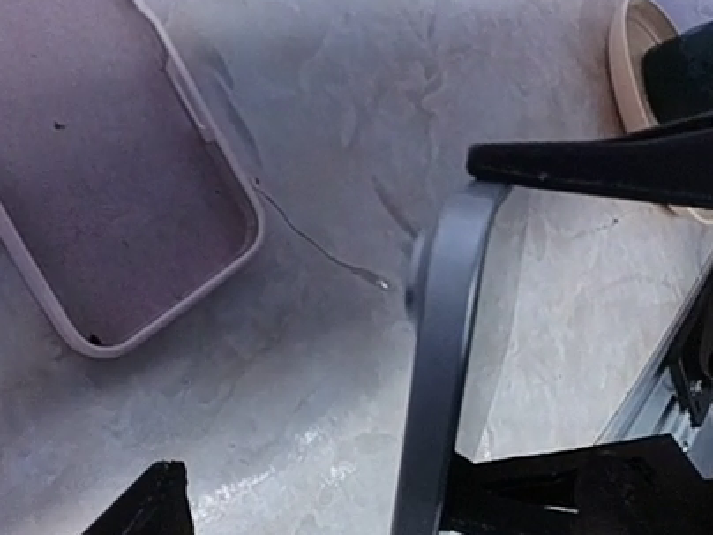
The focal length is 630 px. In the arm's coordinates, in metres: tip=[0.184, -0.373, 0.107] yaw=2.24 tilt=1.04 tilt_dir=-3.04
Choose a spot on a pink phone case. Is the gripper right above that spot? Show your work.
Pink phone case: at (57, 94)
Where the gripper would land: (383, 491)
Gap right in the image ≈ -0.041 m
Gap up in the image ≈ 0.101 m
Image right, in the arm's axes = (cos(yaw), sin(yaw)) = (cos(2.24), sin(2.24)) = (-0.620, 0.784)
Image up, in the arm's axes = (-sin(yaw), cos(yaw)) = (-0.784, -0.620)
Move = gap right × image right + gap up × image up = -0.041 × (-0.620, 0.784) + 0.101 × (-0.784, -0.620) = (-0.054, -0.095) m
New position = tip + move = (0.184, -0.373) + (-0.054, -0.095) = (0.130, -0.468) m
Length of the move = √((-0.054)² + (-0.095)²) = 0.109 m
Lined up (within 0.02 m)? 0.109 ≥ 0.02, so no
